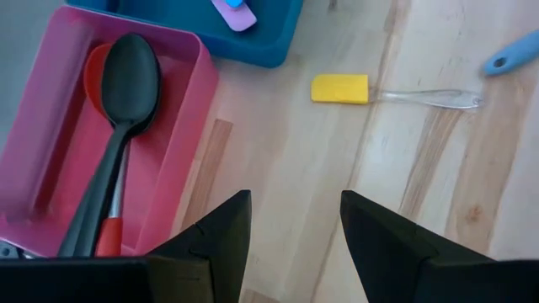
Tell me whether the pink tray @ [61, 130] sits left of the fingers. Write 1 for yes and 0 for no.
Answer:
1
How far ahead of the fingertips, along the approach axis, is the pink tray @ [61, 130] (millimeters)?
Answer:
230 mm
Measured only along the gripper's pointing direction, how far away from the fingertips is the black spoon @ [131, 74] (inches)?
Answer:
8.5 in
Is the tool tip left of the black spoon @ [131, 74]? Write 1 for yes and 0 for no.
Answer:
0
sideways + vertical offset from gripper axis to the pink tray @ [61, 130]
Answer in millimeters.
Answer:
left by 275 mm, then down by 33 mm
